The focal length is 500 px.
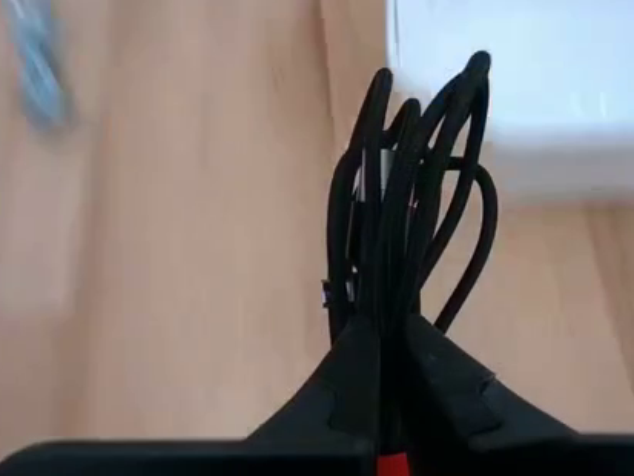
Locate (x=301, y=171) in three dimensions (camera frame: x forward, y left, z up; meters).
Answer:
(0.272, 0.008, 0.036)

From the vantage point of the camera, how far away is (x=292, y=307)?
241 millimetres

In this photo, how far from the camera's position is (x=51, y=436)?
235 mm

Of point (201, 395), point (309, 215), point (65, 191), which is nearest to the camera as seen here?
point (201, 395)

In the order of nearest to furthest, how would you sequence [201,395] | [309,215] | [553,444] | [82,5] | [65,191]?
[553,444], [201,395], [309,215], [65,191], [82,5]

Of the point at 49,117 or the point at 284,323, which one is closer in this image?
the point at 284,323

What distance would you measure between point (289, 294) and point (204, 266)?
0.047 metres

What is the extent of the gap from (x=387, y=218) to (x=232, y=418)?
0.504 feet

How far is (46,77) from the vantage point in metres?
0.323

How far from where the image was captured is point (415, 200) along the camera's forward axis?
11.1 centimetres

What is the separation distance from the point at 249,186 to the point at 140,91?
10.5cm

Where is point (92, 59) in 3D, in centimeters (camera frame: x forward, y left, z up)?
(33.6, 14.6, 11.7)

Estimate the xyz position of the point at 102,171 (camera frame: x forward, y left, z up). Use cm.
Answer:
(29.4, 12.3, 3.8)

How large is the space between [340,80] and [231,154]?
3.01 inches

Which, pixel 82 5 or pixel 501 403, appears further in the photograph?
pixel 82 5

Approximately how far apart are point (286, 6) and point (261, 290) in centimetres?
19.2

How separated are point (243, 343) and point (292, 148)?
10.9cm

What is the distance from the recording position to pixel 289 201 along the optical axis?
0.265 m

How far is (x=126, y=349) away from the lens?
0.246 metres

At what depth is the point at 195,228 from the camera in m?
0.268

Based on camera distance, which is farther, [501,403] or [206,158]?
[206,158]

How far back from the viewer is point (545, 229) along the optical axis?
235 millimetres

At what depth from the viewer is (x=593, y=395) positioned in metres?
0.202
